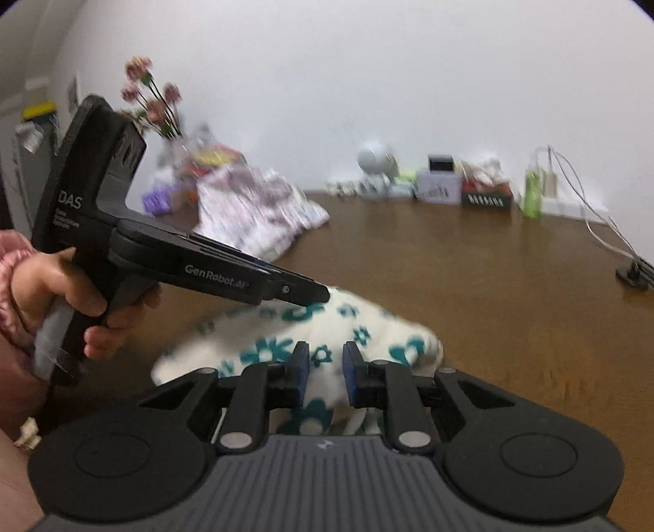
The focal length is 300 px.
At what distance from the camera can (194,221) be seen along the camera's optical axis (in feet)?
2.277

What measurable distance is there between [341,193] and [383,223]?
273 mm

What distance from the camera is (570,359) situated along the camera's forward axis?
0.572 feet

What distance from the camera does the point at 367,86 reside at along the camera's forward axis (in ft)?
2.048

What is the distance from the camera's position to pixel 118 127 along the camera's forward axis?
12.0 centimetres

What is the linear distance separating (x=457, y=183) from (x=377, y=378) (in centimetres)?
57.1

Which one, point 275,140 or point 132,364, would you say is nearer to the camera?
point 132,364

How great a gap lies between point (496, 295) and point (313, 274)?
0.202m

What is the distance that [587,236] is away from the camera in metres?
0.374

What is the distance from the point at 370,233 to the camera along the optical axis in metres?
0.462

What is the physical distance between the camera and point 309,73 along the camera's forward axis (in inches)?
26.52

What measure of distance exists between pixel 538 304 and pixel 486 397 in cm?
23.2

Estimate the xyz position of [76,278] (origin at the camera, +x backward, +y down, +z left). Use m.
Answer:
(-0.129, 0.000, 0.144)

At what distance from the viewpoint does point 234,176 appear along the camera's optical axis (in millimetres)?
465

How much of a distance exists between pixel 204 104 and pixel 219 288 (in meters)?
1.045

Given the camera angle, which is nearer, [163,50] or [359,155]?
[359,155]

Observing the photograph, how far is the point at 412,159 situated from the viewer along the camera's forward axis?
25.81 inches

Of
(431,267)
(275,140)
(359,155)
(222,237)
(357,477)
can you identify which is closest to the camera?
(357,477)

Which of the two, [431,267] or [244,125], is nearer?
[431,267]

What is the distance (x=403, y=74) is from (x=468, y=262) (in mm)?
500

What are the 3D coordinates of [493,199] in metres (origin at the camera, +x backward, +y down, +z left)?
(-0.515, -0.152, -0.316)

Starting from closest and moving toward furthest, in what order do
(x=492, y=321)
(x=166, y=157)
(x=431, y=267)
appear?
(x=492, y=321) → (x=431, y=267) → (x=166, y=157)

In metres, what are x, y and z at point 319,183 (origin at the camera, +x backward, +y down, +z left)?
(-0.816, -0.262, 0.030)
